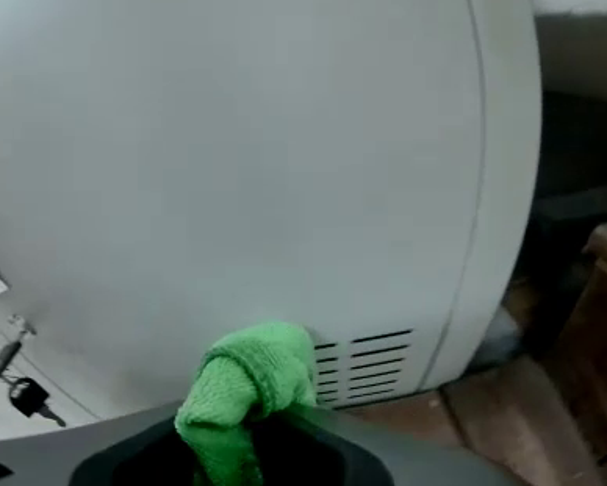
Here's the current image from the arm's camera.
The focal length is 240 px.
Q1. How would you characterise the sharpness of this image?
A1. The image is somewhat soft and lacks fine detail.

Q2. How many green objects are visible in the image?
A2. One

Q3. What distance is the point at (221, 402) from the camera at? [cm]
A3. 6.5 cm

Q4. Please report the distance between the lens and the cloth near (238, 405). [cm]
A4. 6.8 cm

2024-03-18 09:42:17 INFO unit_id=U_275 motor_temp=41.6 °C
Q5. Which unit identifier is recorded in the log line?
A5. U_275

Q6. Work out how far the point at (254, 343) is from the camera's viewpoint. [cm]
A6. 8.4 cm

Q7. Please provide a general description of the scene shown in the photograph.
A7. A green cloth is held by a dark gripper against a large, pale, smooth panel with horizontal vent slots near its lower edge. Keys hang from a lock at the left, and a brownish tiled floor is visible at the lower right.

